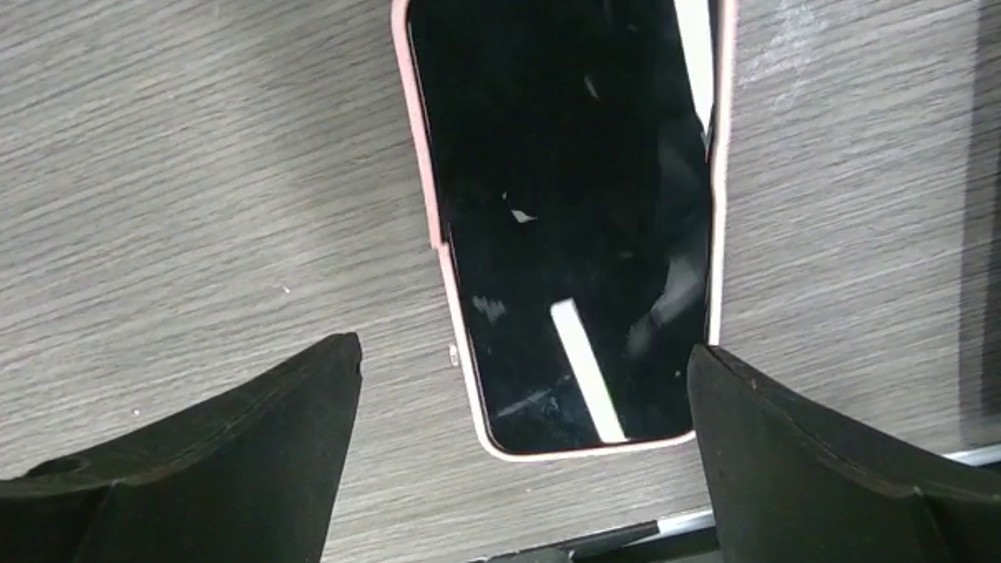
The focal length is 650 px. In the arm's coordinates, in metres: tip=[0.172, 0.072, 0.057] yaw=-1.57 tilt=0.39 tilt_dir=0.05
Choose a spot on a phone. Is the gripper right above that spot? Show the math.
Phone: pixel (566, 58)
Going straight down, the gripper lands at: (526, 286)
Offset right in the picture ≈ 0.009 m
Offset up in the picture ≈ 0.061 m
Picture right, in the arm's axes = (cos(yaw), sin(yaw)) = (cos(-1.57), sin(-1.57)) = (0.001, -1.000)
Picture up, in the arm's axes = (-sin(yaw), cos(yaw)) = (1.000, 0.001)
Move = offset right × picture right + offset up × picture up = 0.009 × (0.001, -1.000) + 0.061 × (1.000, 0.001) = (0.061, -0.009) m
Goal = tip + move = (0.172, 0.072) + (0.061, -0.009) = (0.233, 0.063) m
Distance to move = √(0.061² + (-0.009)²) = 0.062 m
Lined up (within 0.02 m)? 0.062 ≥ 0.02, so no
